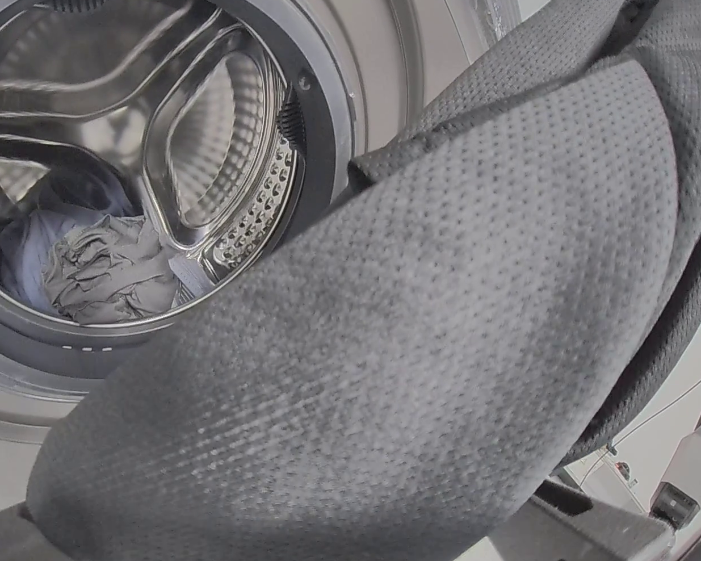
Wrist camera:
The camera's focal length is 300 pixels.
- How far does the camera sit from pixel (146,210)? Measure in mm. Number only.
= 390
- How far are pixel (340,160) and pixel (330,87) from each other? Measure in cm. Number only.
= 5.9
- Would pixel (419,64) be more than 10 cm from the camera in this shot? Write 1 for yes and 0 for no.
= 1
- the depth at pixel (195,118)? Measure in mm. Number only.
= 366
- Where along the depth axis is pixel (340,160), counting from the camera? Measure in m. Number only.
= 0.222
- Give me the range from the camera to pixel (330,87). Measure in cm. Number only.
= 17.3
